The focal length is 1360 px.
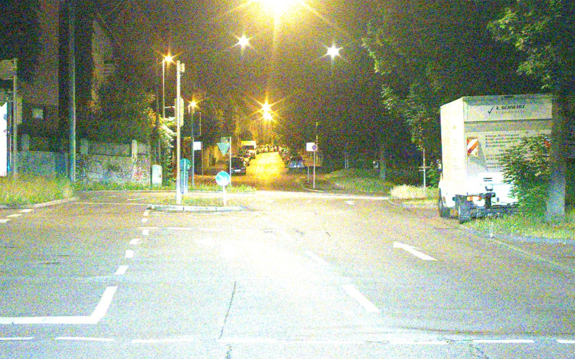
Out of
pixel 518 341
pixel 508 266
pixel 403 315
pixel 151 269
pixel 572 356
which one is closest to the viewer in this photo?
pixel 572 356

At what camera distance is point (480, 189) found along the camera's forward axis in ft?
104

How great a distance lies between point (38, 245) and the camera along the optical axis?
905 inches

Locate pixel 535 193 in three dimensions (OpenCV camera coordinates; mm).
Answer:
(5329, 305, 29261)

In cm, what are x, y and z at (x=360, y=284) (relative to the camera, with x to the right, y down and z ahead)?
(90, 130, 1698)

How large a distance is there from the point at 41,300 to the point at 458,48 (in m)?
29.3

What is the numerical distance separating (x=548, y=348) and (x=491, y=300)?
412 cm

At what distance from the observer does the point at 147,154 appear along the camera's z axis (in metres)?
73.2

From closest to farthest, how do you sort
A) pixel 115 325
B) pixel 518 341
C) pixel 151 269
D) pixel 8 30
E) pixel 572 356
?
pixel 572 356 → pixel 518 341 → pixel 115 325 → pixel 151 269 → pixel 8 30

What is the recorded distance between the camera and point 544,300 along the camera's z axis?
15.4 metres

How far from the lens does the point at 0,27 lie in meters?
49.3

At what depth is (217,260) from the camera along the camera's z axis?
66.7 feet

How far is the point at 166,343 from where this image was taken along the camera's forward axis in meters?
11.4

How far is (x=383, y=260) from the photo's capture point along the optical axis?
21040 millimetres

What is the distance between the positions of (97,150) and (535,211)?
142 ft

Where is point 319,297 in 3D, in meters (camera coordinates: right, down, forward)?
(0.37, 1.34, 15.55)

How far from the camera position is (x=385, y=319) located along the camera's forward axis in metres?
13.1

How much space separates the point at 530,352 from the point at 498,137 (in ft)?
68.5

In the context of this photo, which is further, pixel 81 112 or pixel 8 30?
pixel 81 112

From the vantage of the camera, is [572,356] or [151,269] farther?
[151,269]

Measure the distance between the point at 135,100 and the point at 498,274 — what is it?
58.5m

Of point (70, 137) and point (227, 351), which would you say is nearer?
point (227, 351)

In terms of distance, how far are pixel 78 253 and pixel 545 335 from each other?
434 inches
